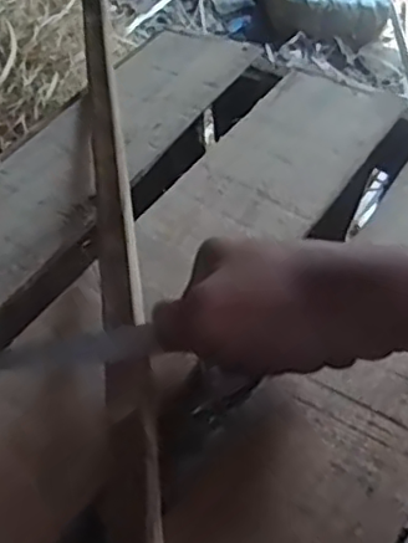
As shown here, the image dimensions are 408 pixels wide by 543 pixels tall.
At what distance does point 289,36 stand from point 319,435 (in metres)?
1.029

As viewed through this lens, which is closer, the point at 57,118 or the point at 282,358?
the point at 282,358

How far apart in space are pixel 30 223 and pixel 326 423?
0.724ft

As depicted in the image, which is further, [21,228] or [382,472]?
[21,228]

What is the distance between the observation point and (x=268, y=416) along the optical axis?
375mm

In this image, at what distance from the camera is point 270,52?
1.219 meters

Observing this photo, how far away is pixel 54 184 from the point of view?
0.480 m

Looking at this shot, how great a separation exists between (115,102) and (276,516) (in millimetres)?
308

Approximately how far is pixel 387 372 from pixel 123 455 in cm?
14.9

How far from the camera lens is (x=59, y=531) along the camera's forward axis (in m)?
0.341

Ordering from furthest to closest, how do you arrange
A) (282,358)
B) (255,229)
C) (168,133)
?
(168,133) > (255,229) > (282,358)

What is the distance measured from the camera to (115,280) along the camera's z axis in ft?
1.299

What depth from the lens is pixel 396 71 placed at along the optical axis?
1.206 meters

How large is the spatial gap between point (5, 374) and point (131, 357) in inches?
2.98

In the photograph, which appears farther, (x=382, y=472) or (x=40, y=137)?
(x=40, y=137)

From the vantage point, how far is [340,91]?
0.544 meters

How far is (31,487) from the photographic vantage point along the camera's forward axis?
0.353 metres

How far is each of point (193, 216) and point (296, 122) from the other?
0.398ft

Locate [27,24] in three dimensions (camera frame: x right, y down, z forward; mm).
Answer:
(-252, -354, 992)

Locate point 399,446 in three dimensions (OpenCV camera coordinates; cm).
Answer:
(9.5, 8.4, 36.5)

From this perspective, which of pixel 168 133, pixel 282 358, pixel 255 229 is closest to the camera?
pixel 282 358

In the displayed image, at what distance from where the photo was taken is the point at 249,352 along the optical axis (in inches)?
13.11

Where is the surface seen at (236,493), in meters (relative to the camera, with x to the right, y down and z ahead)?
(0.015, 0.103, 0.348)
